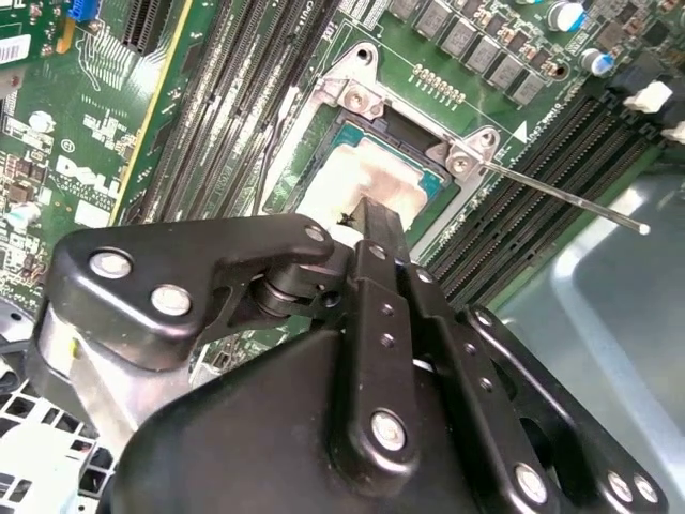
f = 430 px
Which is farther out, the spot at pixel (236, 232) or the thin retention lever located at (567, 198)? the thin retention lever located at (567, 198)
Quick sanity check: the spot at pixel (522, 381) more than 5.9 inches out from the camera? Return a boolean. false
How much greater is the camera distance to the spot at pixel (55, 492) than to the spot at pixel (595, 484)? approx. 5.5 inches
